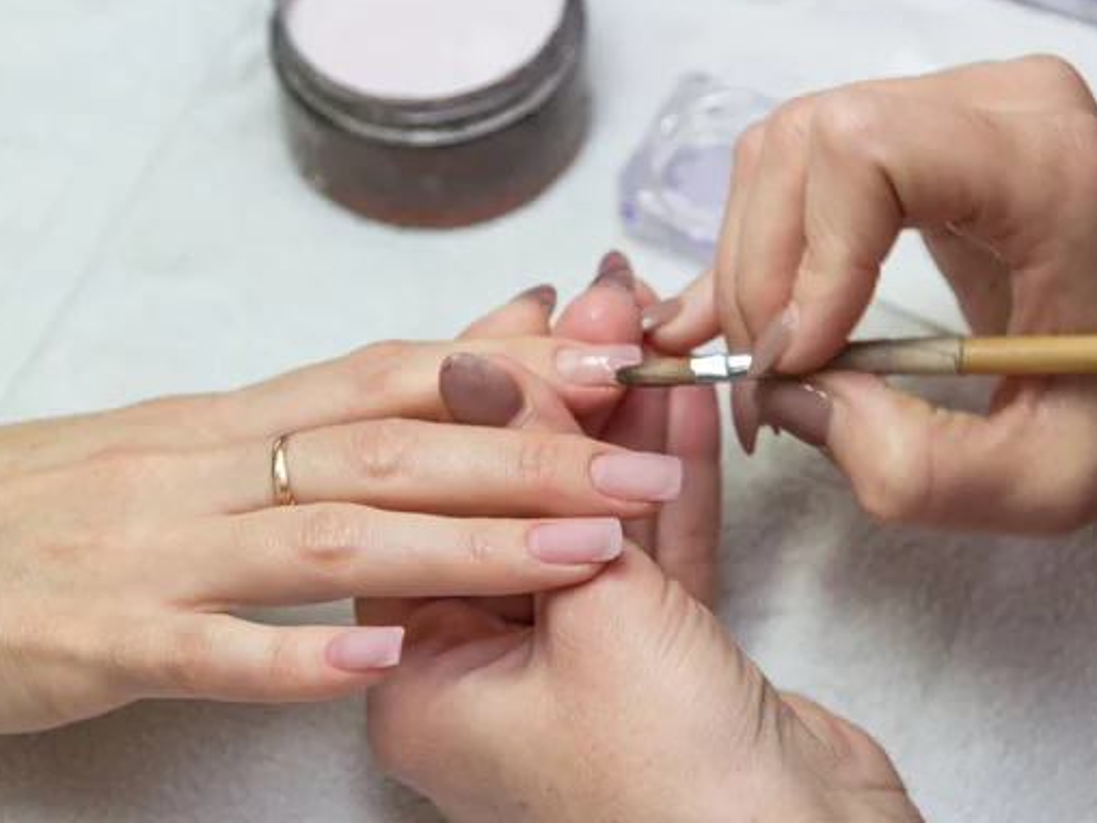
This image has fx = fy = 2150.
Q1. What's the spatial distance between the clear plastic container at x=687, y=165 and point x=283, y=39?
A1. 3.1 in.

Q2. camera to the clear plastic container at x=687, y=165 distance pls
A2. 16.0 in.

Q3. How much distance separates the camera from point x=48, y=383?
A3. 14.9 in.

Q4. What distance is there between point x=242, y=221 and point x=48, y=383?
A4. 1.9 in.

